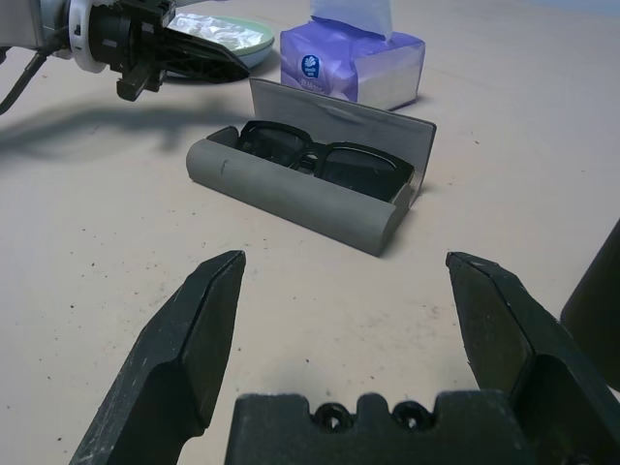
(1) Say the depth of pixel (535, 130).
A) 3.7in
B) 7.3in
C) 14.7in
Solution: C
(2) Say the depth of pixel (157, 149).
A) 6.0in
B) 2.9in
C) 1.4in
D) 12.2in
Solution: D
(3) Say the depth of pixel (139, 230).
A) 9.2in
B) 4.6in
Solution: A
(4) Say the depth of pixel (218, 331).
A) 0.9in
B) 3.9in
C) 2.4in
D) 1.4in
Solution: B
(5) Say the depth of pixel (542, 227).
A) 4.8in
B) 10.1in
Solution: B
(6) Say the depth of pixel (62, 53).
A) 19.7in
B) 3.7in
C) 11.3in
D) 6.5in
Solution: C
